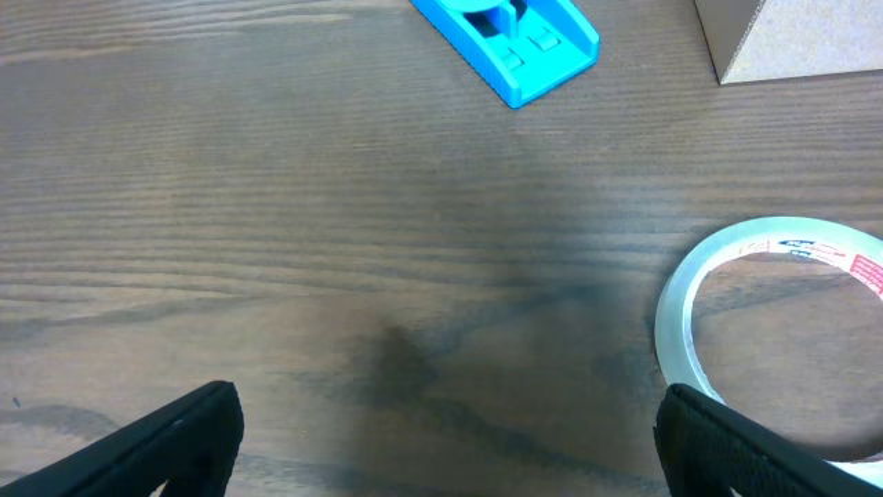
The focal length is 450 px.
Would the claim 'the blue plastic block @ <529, 40> sits to the left of the tape roll @ <805, 236> from the camera's view' be a mistake? -> no
If the tape roll @ <805, 236> tows the blue plastic block @ <529, 40> behind it, which way is the pair heading in the image, left or right? -> right
Which of the blue plastic block @ <529, 40> or the tape roll @ <805, 236> survives longer if the picture is cropped downward from its top? -> the tape roll
